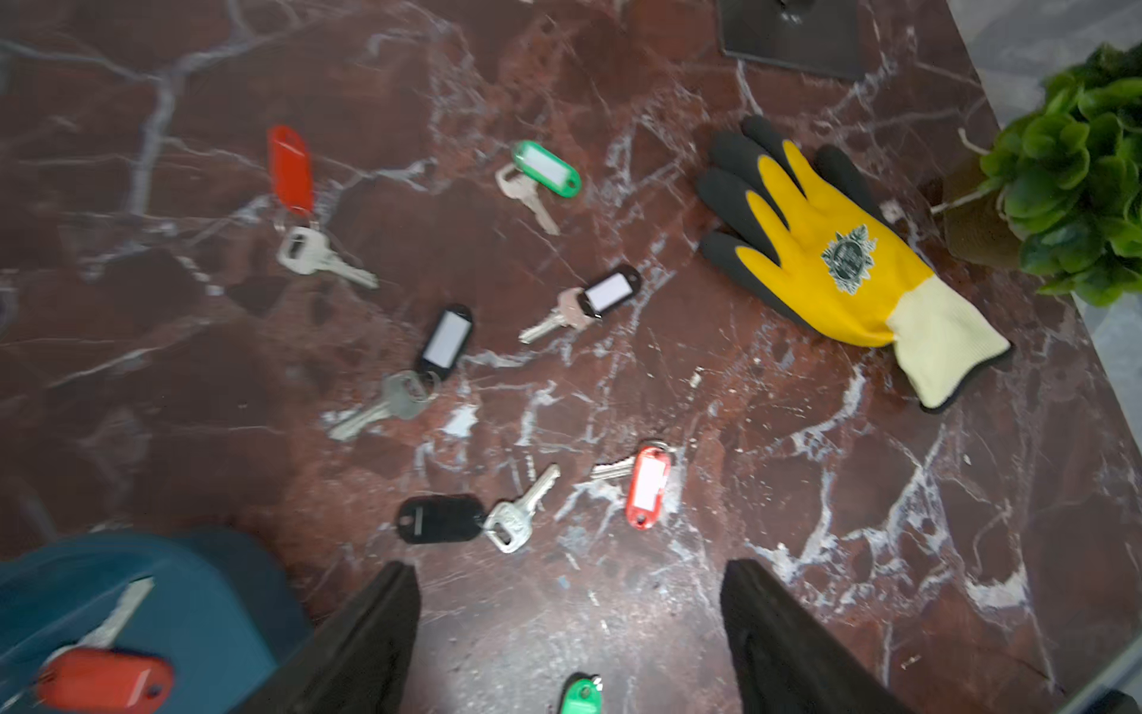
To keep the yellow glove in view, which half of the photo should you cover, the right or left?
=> left
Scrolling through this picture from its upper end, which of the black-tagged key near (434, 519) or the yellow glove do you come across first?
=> the yellow glove
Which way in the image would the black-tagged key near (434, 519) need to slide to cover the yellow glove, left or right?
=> right
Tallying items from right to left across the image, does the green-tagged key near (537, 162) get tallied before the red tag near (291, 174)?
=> yes
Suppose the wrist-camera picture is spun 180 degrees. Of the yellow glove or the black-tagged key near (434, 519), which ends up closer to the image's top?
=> the black-tagged key
